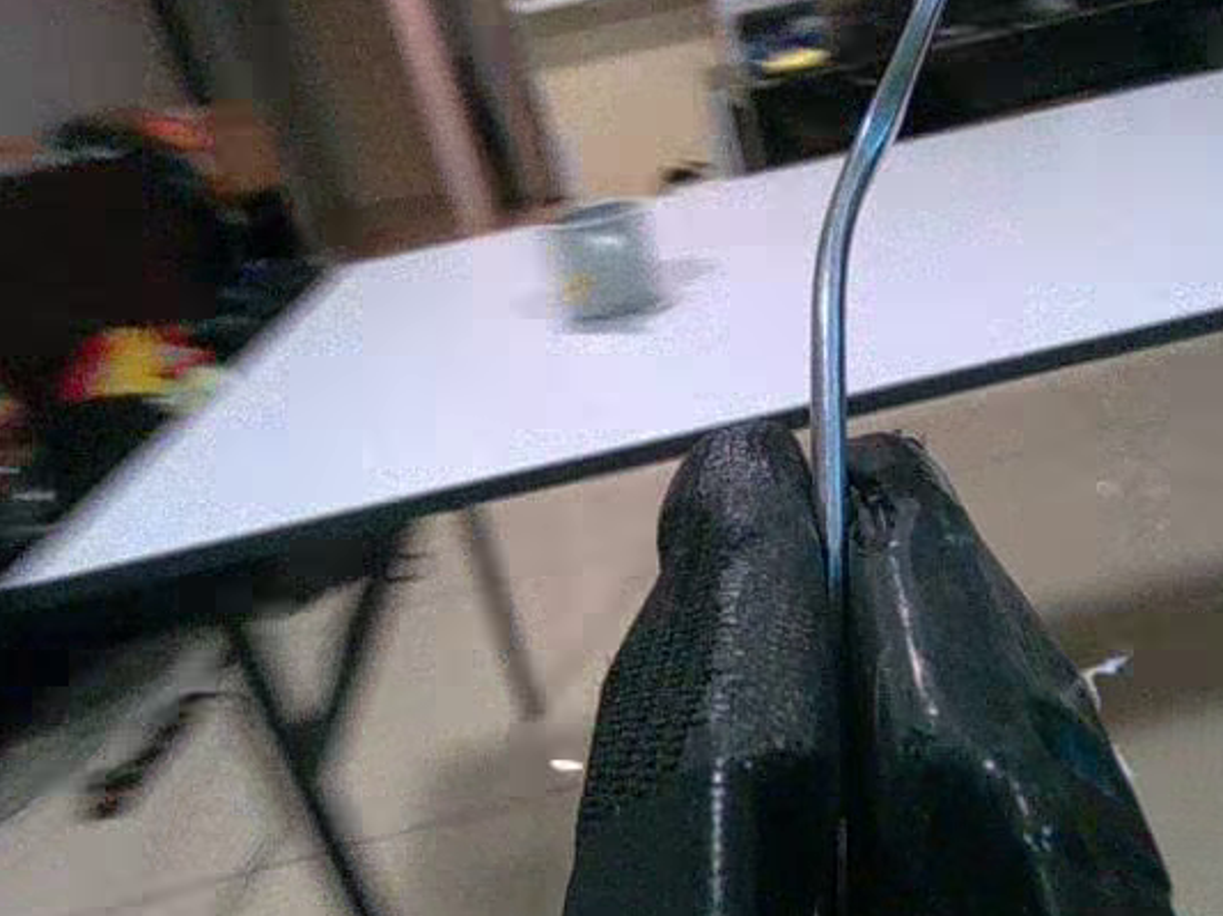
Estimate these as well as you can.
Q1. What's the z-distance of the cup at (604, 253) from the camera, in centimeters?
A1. roughly 68.9cm

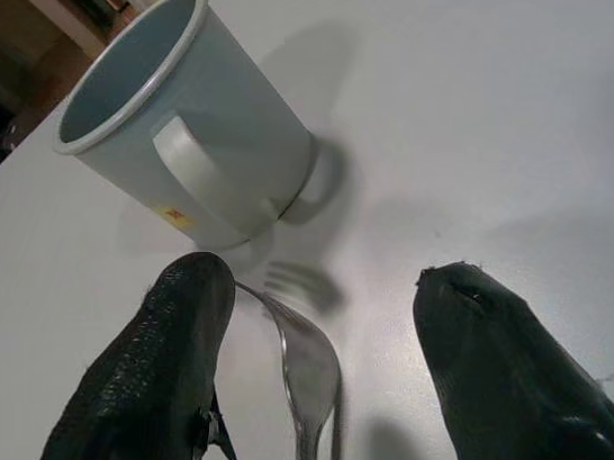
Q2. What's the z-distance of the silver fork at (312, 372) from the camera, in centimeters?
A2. roughly 15.1cm

